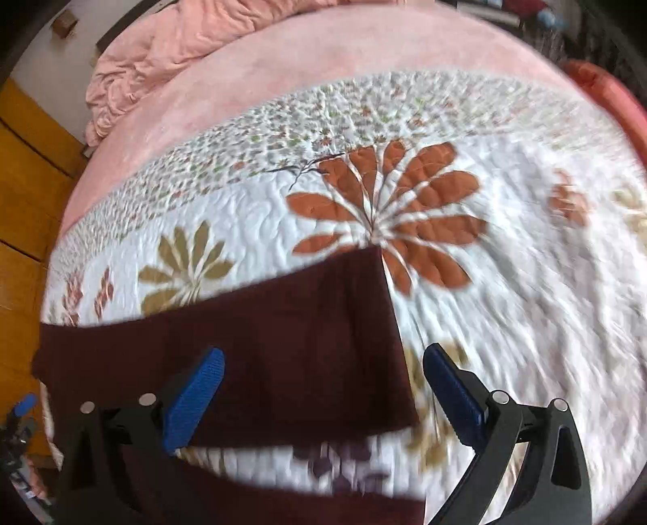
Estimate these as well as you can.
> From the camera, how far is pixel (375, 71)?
26.6 cm
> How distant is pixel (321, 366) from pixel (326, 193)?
14.2 cm
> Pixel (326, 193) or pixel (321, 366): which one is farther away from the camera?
Pixel (326, 193)
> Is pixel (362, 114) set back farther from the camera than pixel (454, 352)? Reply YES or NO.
YES
